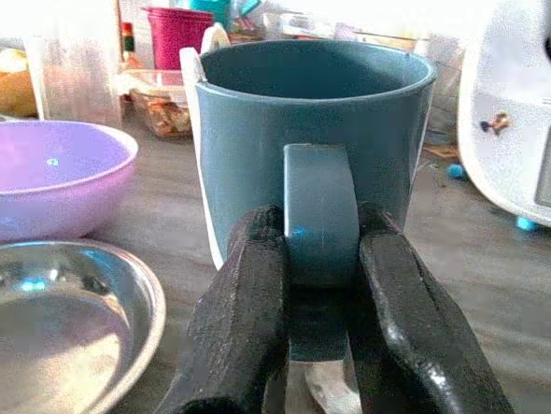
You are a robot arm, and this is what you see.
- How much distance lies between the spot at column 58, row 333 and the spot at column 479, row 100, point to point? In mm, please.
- around 401 millimetres
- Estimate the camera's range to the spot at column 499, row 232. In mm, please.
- around 343 millimetres
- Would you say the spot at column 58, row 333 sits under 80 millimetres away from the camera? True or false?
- false
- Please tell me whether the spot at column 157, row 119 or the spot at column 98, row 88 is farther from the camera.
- the spot at column 157, row 119
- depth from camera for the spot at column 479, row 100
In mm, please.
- around 373 millimetres
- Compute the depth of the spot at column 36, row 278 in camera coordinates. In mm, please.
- around 215 millimetres
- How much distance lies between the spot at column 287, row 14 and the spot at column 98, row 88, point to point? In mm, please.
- around 356 millimetres
